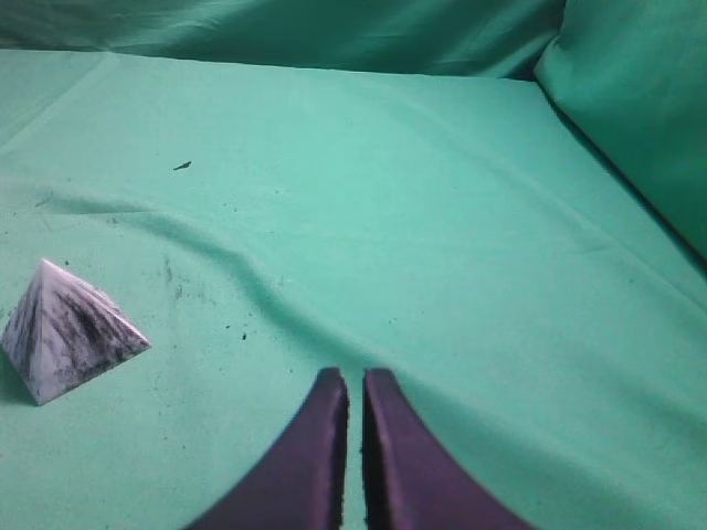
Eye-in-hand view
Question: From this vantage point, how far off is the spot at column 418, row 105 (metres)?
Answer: The z-distance from the camera to the spot at column 418, row 105 is 0.559 metres.

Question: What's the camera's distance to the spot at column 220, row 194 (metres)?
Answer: Seen from the camera, the spot at column 220, row 194 lies at a depth of 0.417 metres.

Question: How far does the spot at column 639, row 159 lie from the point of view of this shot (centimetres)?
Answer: From the lens, the spot at column 639, row 159 is about 43.9 centimetres away.

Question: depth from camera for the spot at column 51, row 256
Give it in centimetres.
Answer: The estimated depth of the spot at column 51, row 256 from the camera is 35.1 centimetres.

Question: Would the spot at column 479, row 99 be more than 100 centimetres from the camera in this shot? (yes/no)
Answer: No

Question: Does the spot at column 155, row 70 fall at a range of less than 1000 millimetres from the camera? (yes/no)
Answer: Yes

